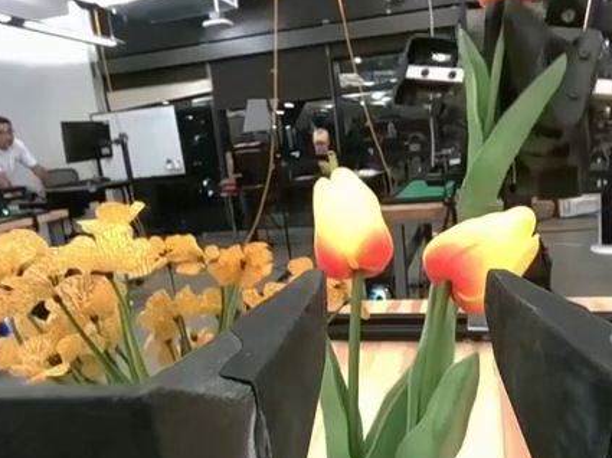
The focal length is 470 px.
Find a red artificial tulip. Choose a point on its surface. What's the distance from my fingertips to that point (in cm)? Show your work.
Where the fingertips would meet: at (406, 293), depth ≈ 11.0 cm
Red artificial tulip: at (491, 242), depth ≈ 16.8 cm
Ahead = object depth - fingertip depth = 16.8 - 11.0 = 5.8 cm
Right of the fingertips ≈ 3.6 cm
Down from the fingertips ≈ -0.8 cm
Straight-line distance = √(ahead² + right² + down²) = √(5.8² + 3.6² + (-0.8)²) = 6.9 cm
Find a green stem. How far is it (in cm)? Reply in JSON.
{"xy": [114, 372], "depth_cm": 22.5}
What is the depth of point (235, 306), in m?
0.291
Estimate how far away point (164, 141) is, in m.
5.165
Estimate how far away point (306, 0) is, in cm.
473.0
